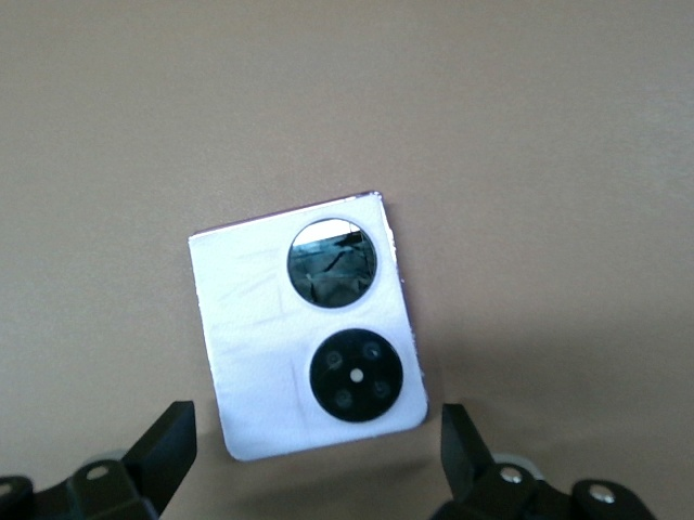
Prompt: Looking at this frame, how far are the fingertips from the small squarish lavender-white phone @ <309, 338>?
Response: 3.7 centimetres

